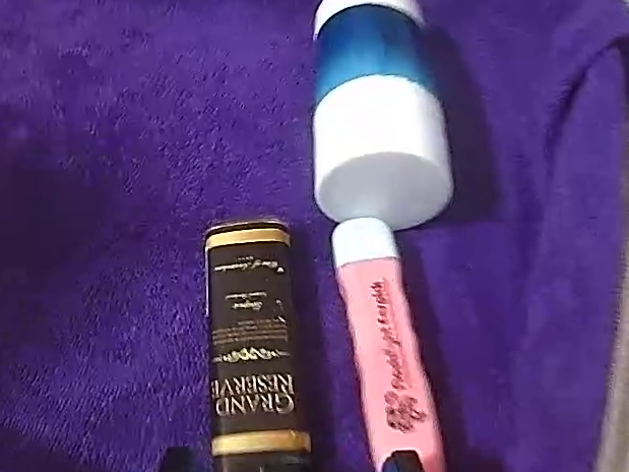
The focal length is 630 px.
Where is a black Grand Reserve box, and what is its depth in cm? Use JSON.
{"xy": [259, 370], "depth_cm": 14.9}
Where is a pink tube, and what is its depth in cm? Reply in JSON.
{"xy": [388, 345], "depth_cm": 14.8}
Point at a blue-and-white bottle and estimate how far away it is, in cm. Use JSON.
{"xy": [378, 106], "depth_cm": 15.2}
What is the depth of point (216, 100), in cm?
20.3
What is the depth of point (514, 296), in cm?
16.3
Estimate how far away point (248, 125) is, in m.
0.20
